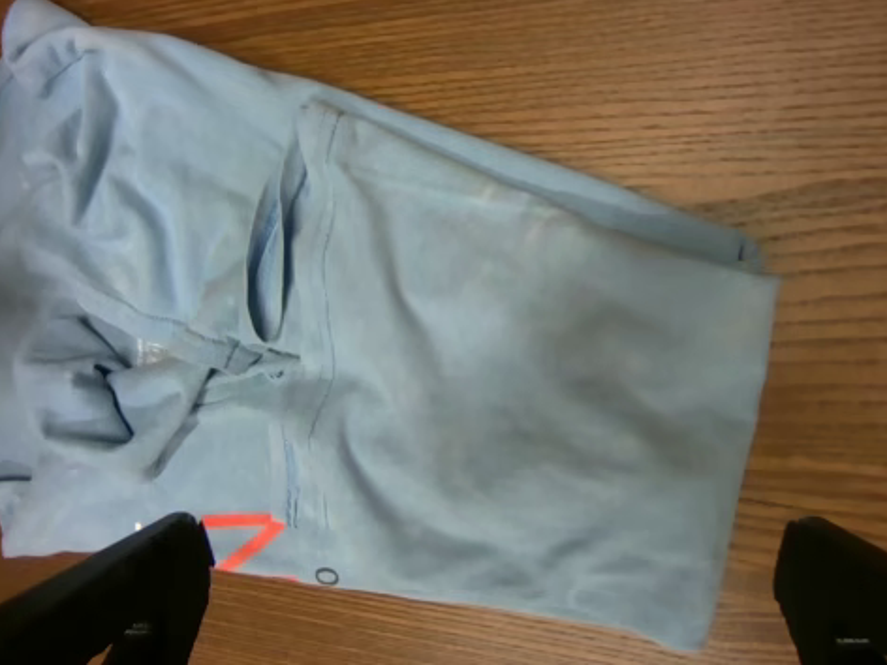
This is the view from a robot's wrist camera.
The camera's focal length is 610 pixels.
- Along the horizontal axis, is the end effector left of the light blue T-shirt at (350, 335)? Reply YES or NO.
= NO.
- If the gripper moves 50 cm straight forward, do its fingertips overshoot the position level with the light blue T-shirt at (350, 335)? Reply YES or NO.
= YES.
